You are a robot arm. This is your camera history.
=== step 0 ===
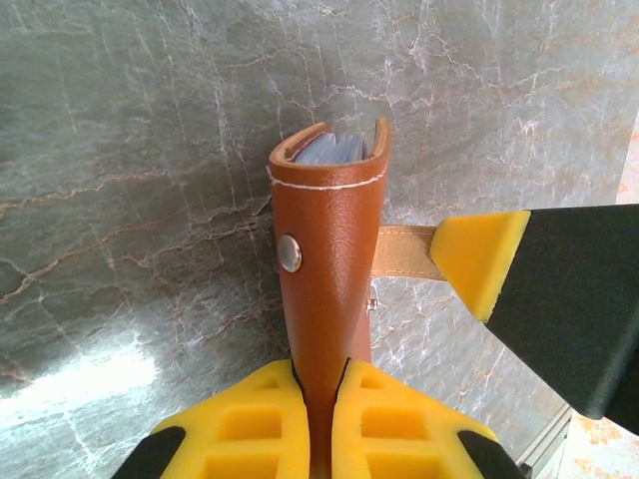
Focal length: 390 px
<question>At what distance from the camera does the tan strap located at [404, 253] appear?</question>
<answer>The camera is 14.7 centimeters from the tan strap located at [404, 253].</answer>
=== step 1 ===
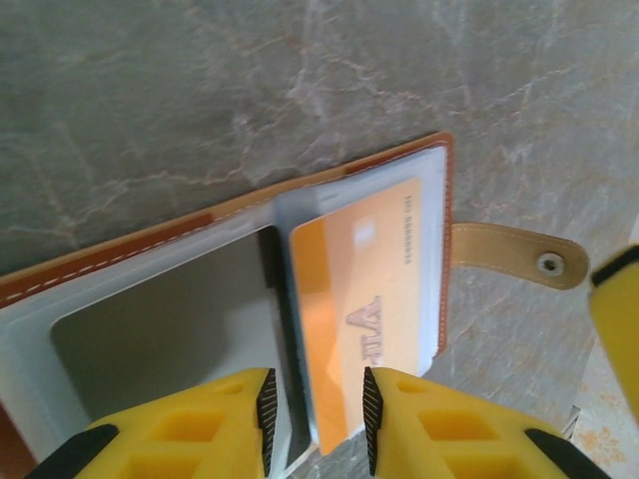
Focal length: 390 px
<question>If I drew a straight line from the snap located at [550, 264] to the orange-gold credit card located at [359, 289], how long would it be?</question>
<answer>Roughly 8.3 centimeters.</answer>
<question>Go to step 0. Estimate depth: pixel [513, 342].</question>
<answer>Around 11.1 centimeters.</answer>
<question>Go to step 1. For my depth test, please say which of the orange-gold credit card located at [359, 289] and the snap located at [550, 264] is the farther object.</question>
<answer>Looks like the snap.</answer>
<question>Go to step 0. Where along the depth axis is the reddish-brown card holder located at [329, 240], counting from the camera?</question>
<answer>6.2 centimeters from the camera.</answer>
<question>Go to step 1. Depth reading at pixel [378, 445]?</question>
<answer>I'd say 8.0 centimeters.</answer>
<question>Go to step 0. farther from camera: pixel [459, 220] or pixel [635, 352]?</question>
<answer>That's pixel [459, 220].</answer>
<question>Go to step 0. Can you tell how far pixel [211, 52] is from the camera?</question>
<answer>It's about 10.5 centimeters away.</answer>
